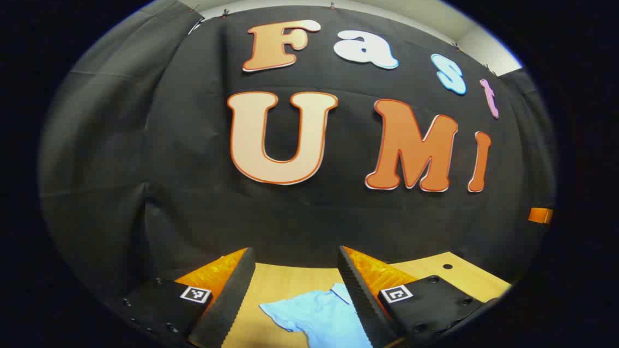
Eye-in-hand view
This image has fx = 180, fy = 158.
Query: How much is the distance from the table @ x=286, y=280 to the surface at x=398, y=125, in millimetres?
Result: approx. 726 mm
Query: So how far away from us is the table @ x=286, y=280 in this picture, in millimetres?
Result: approx. 539 mm
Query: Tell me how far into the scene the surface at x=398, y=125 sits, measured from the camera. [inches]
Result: approx. 18.9 in
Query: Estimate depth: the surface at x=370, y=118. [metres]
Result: approx. 0.489 m
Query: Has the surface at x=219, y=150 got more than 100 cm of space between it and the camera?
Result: no
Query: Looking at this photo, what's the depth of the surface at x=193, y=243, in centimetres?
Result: approx. 52.2 cm
